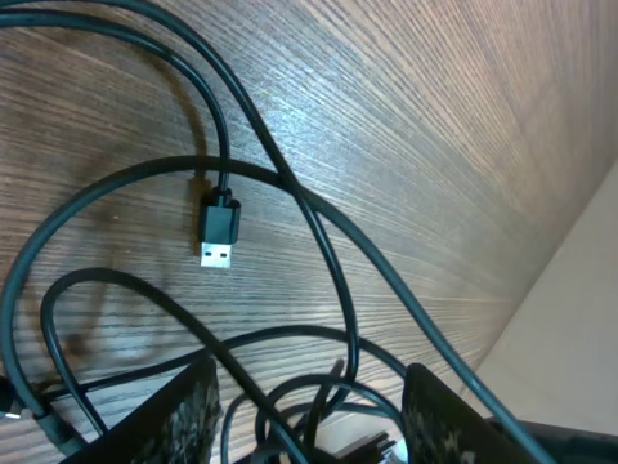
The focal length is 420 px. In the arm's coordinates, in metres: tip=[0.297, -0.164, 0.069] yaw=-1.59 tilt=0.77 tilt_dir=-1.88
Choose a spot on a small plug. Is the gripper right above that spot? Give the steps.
Small plug: at (219, 221)
Where the gripper would land: (146, 218)
Gap right in the image ≈ 0.023 m
Gap up in the image ≈ -0.009 m
Image right, in the arm's axes = (cos(yaw), sin(yaw)) = (cos(-1.59), sin(-1.59)) = (-0.019, -1.000)
Image up, in the arm's axes = (-sin(yaw), cos(yaw)) = (1.000, -0.019)
Move = gap right × image right + gap up × image up = 0.023 × (-0.019, -1.000) + (-0.009) × (1.000, -0.019) = (-0.009, -0.023) m
Goal = tip + move = (0.297, -0.164) + (-0.009, -0.023) = (0.288, -0.187) m
Length of the move = √((-0.009)² + (-0.023)²) = 0.025 m
Lined up (within 0.02 m)? 0.025 ≥ 0.02, so no
